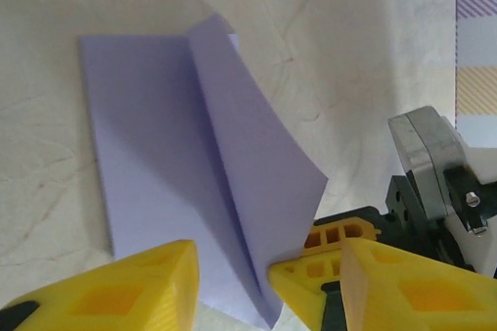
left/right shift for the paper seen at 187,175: 4.1 centimeters to the left
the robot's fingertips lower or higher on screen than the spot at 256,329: higher
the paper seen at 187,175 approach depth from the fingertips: 9.6 centimeters
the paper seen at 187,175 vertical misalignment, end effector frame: 4.3 centimeters down
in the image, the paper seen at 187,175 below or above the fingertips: above
